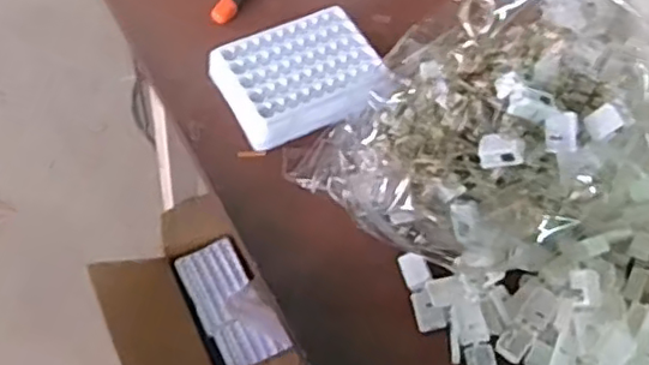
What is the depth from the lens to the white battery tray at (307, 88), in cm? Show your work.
Opposite edges: (228, 105), (371, 45)
Physical size across the view: about 13.1 cm
Size in pixels = sqrt((371 - 228)^2 + (105 - 45)^2) = 155 px
Focal length: about 710 px
Distance = focal length * physical size / size in pixels = 710 * 13.1 / 155 = 60.0 cm
